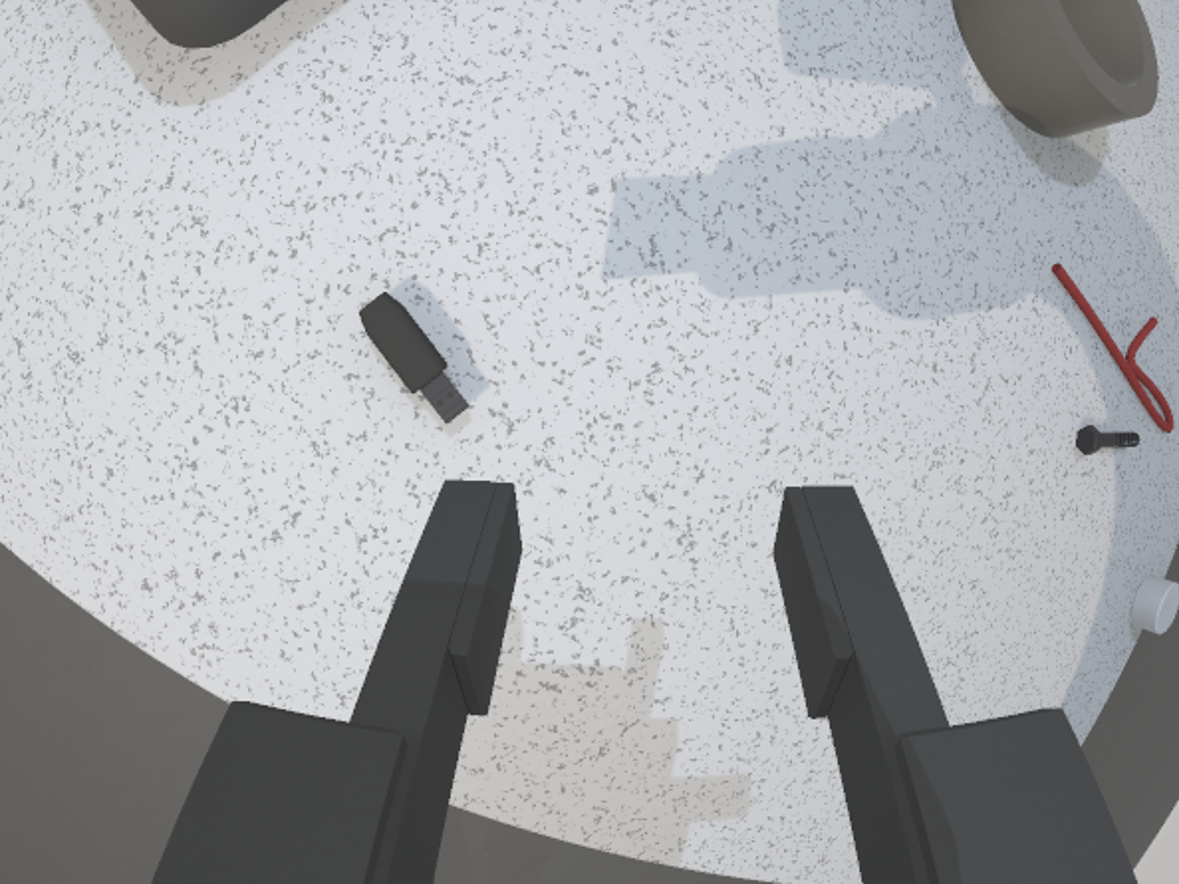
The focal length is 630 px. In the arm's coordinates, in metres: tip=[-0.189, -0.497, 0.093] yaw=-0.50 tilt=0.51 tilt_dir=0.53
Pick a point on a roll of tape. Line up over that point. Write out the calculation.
Roll of tape: at (1041, 38)
Where the gripper would land: (538, 426)
Error right in the picture ≈ 0.181 m
Error up in the picture ≈ 0.153 m
Picture right, in the arm's axes = (cos(yaw), sin(yaw)) = (cos(-0.50), sin(-0.50)) = (0.878, -0.479)
Picture up, in the arm's axes = (-sin(yaw), cos(yaw)) = (0.479, 0.878)
Move = error right × picture right + error up × picture up = 0.181 × (0.878, -0.479) + 0.153 × (0.479, 0.878) = (0.232, 0.048) m
Goal = tip + move = (-0.189, -0.497) + (0.232, 0.048) = (0.043, -0.449) m
Distance to move = √(0.232² + 0.048²) = 0.237 m
Lined up to begin with (within 0.02 m)? 0.237 ≥ 0.02, so no
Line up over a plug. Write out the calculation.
Plug: at (411, 354)
Where the gripper would land: (538, 426)
Error right in the picture ≈ -0.036 m
Error up in the picture ≈ 0.020 m
Picture right, in the arm's axes = (cos(yaw), sin(yaw)) = (cos(-0.50), sin(-0.50)) = (0.878, -0.479)
Picture up, in the arm's axes = (-sin(yaw), cos(yaw)) = (0.479, 0.878)
Move = error right × picture right + error up × picture up = -0.036 × (0.878, -0.479) + 0.020 × (0.479, 0.878) = (-0.022, 0.035) m
Goal = tip + move = (-0.189, -0.497) + (-0.022, 0.035) = (-0.211, -0.462) m
Distance to move = √((-0.022)² + 0.035²) = 0.041 m
Lined up to begin with (within 0.02 m)? 0.041 ≥ 0.02, so no
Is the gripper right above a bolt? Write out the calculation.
Bolt: at (1094, 440)
Where the gripper would land: (538, 426)
Error right in the picture ≈ 0.248 m
Error up in the picture ≈ -0.010 m
Picture right, in the arm's axes = (cos(yaw), sin(yaw)) = (cos(-0.50), sin(-0.50)) = (0.878, -0.479)
Picture up, in the arm's axes = (-sin(yaw), cos(yaw)) = (0.479, 0.878)
Move = error right × picture right + error up × picture up = 0.248 × (0.878, -0.479) + (-0.010) × (0.479, 0.878) = (0.213, -0.128) m
Goal = tip + move = (-0.189, -0.497) + (0.213, -0.128) = (0.024, -0.625) m
Distance to move = √(0.213² + (-0.128)²) = 0.249 m
Lined up (within 0.02 m)? 0.249 ≥ 0.02, so no
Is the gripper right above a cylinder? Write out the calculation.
Cylinder: at (1156, 604)
Where the gripper would land: (538, 426)
Error right in the picture ≈ 0.345 m
Error up in the picture ≈ -0.111 m
Picture right, in the arm's axes = (cos(yaw), sin(yaw)) = (cos(-0.50), sin(-0.50)) = (0.878, -0.479)
Picture up, in the arm's axes = (-sin(yaw), cos(yaw)) = (0.479, 0.878)
Move = error right × picture right + error up × picture up = 0.345 × (0.878, -0.479) + (-0.111) × (0.479, 0.878) = (0.250, -0.263) m
Goal = tip + move = (-0.189, -0.497) + (0.250, -0.263) = (0.061, -0.760) m
Distance to move = √(0.250² + (-0.263)²) = 0.363 m
Lined up (within 0.02 m)? 0.363 ≥ 0.02, so no
